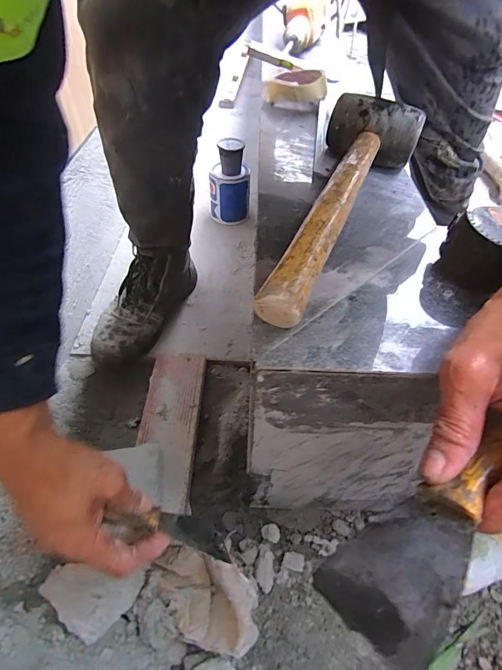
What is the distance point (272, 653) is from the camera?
1.361ft

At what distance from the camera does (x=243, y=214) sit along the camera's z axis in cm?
95.5

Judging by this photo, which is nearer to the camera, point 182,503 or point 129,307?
point 182,503

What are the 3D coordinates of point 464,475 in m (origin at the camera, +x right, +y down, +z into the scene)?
(0.116, 0.076, 0.195)

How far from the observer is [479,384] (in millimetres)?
198

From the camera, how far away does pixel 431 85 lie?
516 millimetres

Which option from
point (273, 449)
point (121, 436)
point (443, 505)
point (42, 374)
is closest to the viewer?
point (443, 505)

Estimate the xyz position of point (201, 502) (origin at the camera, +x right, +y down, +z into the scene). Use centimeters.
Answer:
(-7.3, 24.6, 53.1)

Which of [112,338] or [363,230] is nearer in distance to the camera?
[363,230]

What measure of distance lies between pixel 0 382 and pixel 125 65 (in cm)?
29.1

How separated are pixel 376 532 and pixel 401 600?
0.128 feet

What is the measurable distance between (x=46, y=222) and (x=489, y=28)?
1.869 feet

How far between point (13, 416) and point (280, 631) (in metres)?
0.400

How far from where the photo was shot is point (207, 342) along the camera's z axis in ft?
2.266

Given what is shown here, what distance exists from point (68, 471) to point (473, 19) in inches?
25.89

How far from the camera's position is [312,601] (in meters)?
0.446

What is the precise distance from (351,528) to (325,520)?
1.38 inches

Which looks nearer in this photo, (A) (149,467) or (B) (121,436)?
(A) (149,467)

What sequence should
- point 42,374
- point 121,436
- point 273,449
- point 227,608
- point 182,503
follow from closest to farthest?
point 42,374, point 273,449, point 227,608, point 182,503, point 121,436

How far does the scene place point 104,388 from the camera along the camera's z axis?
0.619m

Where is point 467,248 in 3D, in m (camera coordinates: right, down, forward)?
(0.168, -0.067, 0.279)

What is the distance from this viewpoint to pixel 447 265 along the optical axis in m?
0.292

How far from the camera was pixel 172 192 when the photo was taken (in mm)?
497
